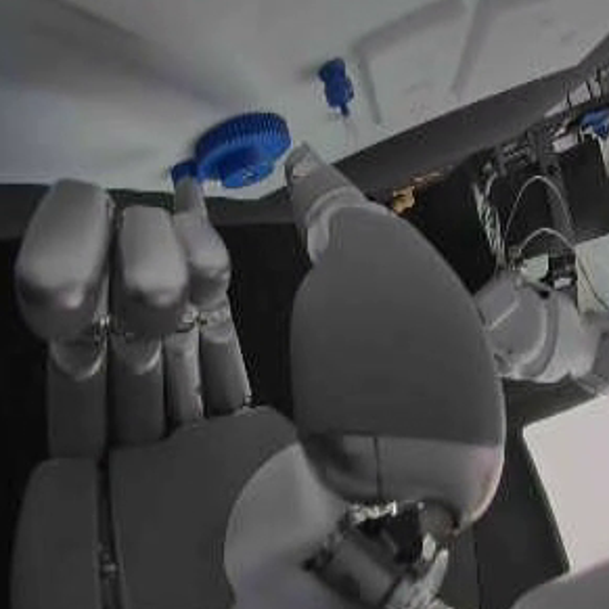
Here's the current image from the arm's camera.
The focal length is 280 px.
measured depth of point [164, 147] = 13 cm.
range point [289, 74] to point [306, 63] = 1 cm.
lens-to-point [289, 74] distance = 11 cm.
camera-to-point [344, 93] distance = 12 cm.
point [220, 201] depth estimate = 30 cm.
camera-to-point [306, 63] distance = 11 cm.
